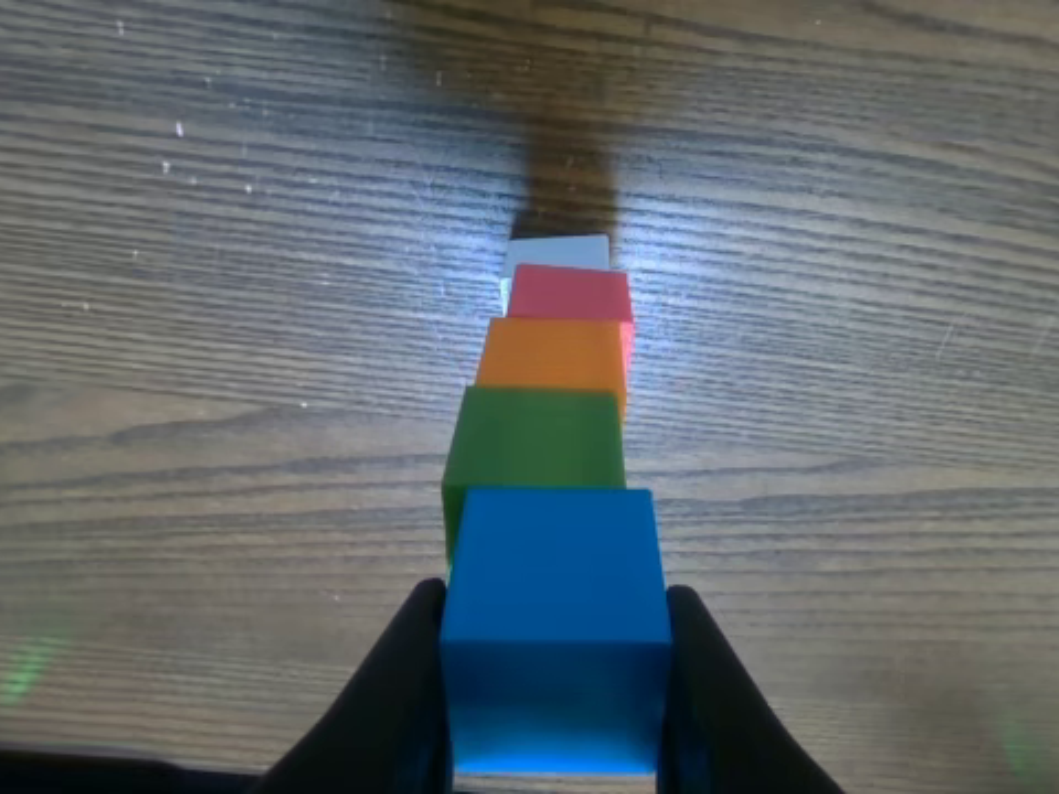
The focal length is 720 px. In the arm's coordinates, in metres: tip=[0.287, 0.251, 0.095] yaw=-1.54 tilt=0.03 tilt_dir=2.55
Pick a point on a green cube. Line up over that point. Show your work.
Green cube: pixel (535, 433)
Where the gripper would land: (554, 625)
Error right in the picture ≈ -0.004 m
Error up in the picture ≈ 0.018 m
Picture right, in the arm's axes = (cos(yaw), sin(yaw)) = (cos(-1.54), sin(-1.54)) = (0.031, -1.000)
Picture up, in the arm's axes = (-sin(yaw), cos(yaw)) = (1.000, 0.031)
Move = error right × picture right + error up × picture up = -0.004 × (0.031, -1.000) + 0.018 × (1.000, 0.031) = (0.018, 0.005) m
Goal = tip + move = (0.287, 0.251) + (0.018, 0.005) = (0.305, 0.256) m
Distance to move = √(0.018² + 0.005²) = 0.019 m
Lined up to begin with (within 0.02 m)? 0.019 < 0.02, so yes
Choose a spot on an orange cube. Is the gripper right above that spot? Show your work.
Orange cube: pixel (543, 353)
Where the gripper would land: (554, 625)
Error right in the picture ≈ -0.004 m
Error up in the picture ≈ 0.020 m
Picture right, in the arm's axes = (cos(yaw), sin(yaw)) = (cos(-1.54), sin(-1.54)) = (0.031, -1.000)
Picture up, in the arm's axes = (-sin(yaw), cos(yaw)) = (1.000, 0.031)
Move = error right × picture right + error up × picture up = -0.004 × (0.031, -1.000) + 0.020 × (1.000, 0.031) = (0.020, 0.005) m
Goal = tip + move = (0.287, 0.251) + (0.020, 0.005) = (0.307, 0.256) m
Distance to move = √(0.020² + 0.005²) = 0.021 m
Lined up (within 0.02 m)? 0.021 ≥ 0.02, so no
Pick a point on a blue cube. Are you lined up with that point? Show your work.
Blue cube: pixel (552, 640)
Where the gripper would land: (554, 625)
Error right in the picture ≈ 0.000 m
Error up in the picture ≈ 0.017 m (measured in the arm's xy plane; from this camera angle, the point appears below the landing spot)
Picture right, in the arm's axes = (cos(yaw), sin(yaw)) = (cos(-1.54), sin(-1.54)) = (0.031, -1.000)
Picture up, in the arm's axes = (-sin(yaw), cos(yaw)) = (1.000, 0.031)
Move = error right × picture right + error up × picture up = 0.000 × (0.031, -1.000) + 0.017 × (1.000, 0.031) = (0.017, 0.001) m
Goal = tip + move = (0.287, 0.251) + (0.017, 0.001) = (0.304, 0.252) m
Distance to move = √(0.017² + 0.001²) = 0.017 m
Lined up (within 0.02 m)? 0.017 < 0.02, so yes
